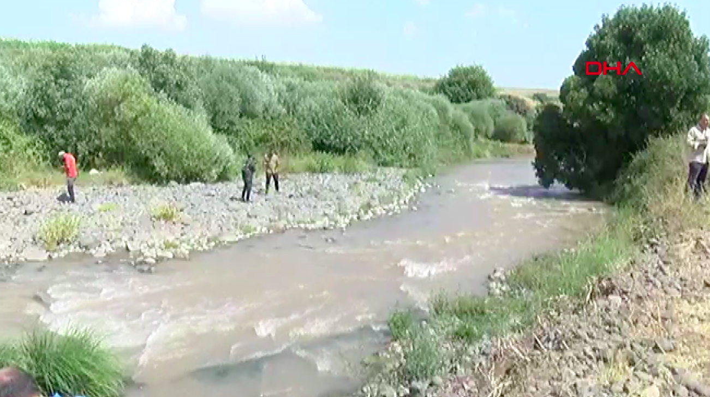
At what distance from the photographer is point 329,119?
4126 cm

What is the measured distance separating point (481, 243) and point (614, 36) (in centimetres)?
1357

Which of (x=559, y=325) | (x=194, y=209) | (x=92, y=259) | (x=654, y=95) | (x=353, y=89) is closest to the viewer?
(x=559, y=325)

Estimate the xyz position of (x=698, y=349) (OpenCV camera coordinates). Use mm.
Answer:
(3655, 1607, 7853)

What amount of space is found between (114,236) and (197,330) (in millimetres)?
7311

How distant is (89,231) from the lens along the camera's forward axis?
18.8 metres

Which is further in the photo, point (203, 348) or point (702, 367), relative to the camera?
point (203, 348)

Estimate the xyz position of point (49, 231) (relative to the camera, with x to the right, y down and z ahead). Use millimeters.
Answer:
(-7293, 795, 17776)

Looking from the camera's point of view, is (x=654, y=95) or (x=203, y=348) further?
(x=654, y=95)

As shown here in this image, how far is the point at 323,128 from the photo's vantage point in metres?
41.4

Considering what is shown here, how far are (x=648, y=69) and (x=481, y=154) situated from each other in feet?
108

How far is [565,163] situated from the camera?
1247 inches

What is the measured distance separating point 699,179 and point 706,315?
895cm

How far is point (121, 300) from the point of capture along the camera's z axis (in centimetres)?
1384

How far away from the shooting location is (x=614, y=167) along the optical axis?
1200 inches

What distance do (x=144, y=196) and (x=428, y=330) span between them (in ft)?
51.8

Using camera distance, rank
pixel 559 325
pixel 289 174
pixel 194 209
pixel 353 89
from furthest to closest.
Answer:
pixel 353 89, pixel 289 174, pixel 194 209, pixel 559 325

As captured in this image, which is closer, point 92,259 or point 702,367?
point 702,367

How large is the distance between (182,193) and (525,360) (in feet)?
62.8

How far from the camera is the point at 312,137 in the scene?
135 ft

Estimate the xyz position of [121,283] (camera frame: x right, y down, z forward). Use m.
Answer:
(-4.69, 1.71, 14.96)

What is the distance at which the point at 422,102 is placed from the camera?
53.2 m

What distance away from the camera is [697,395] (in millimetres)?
6552
